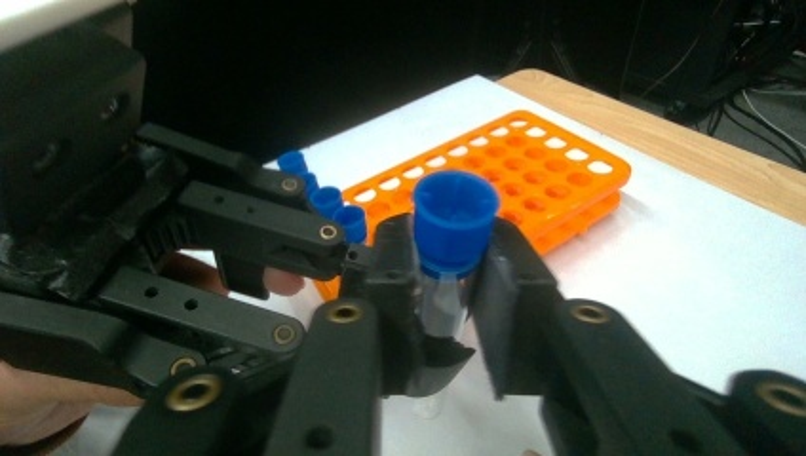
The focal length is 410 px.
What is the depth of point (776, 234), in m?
0.302
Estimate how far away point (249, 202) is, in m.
0.131
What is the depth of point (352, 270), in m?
0.130
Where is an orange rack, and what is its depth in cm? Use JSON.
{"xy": [557, 177], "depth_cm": 30.9}
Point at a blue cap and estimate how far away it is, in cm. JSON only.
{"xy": [457, 247], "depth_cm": 8.2}
